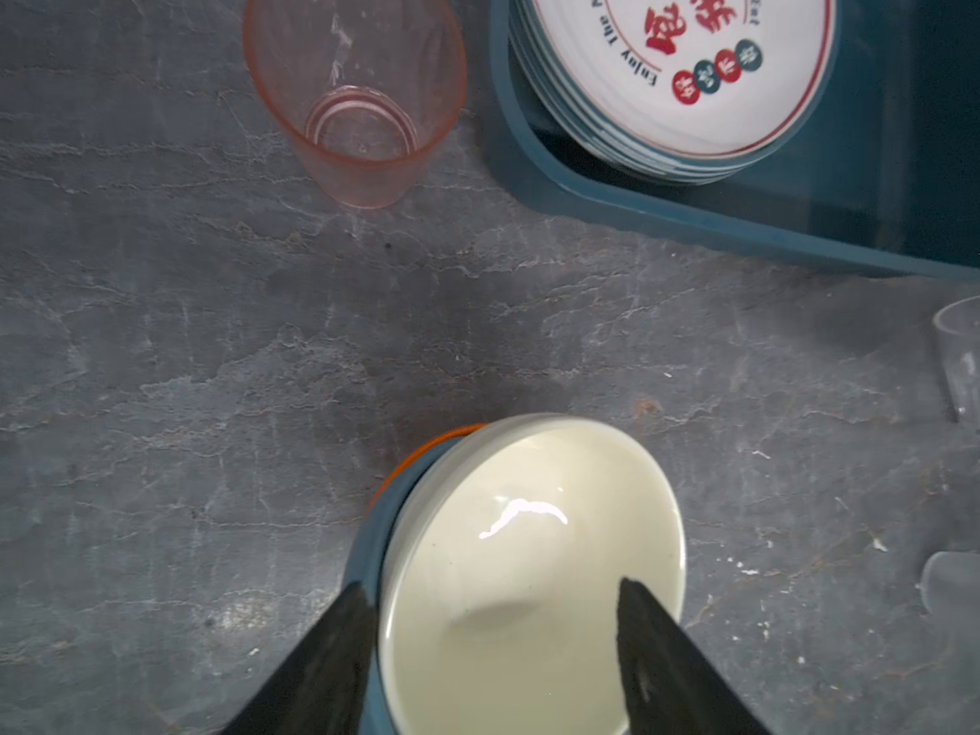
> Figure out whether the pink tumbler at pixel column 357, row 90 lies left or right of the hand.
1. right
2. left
2. left
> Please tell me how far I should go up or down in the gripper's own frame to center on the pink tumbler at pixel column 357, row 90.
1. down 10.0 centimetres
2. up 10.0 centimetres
2. up 10.0 centimetres
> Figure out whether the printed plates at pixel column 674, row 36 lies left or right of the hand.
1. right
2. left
1. right
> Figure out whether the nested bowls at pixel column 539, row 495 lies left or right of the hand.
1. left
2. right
2. right
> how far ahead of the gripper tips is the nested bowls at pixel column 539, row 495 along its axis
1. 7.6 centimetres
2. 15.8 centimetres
1. 7.6 centimetres
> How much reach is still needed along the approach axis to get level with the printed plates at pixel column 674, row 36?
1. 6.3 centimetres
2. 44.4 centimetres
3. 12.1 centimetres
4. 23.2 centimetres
4. 23.2 centimetres
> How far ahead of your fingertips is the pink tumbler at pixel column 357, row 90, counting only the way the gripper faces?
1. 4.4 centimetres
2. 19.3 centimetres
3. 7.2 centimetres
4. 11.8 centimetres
2. 19.3 centimetres
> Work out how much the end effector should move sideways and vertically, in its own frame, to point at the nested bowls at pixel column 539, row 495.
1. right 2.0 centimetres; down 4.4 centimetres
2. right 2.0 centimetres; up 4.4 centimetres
1. right 2.0 centimetres; down 4.4 centimetres
